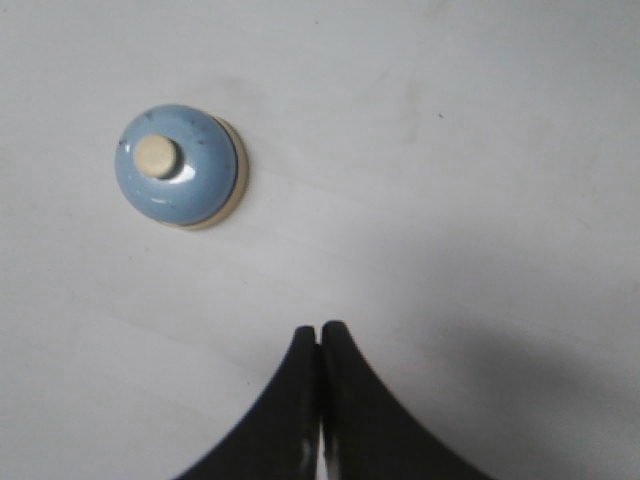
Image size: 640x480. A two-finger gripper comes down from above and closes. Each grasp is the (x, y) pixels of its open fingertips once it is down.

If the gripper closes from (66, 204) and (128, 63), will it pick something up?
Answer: No

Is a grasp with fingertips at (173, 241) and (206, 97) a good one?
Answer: Yes

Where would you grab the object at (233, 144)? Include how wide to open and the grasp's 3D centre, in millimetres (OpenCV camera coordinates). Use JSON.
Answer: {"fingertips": [[159, 242], [215, 95]], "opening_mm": 82, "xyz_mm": [-68, -31, 258]}

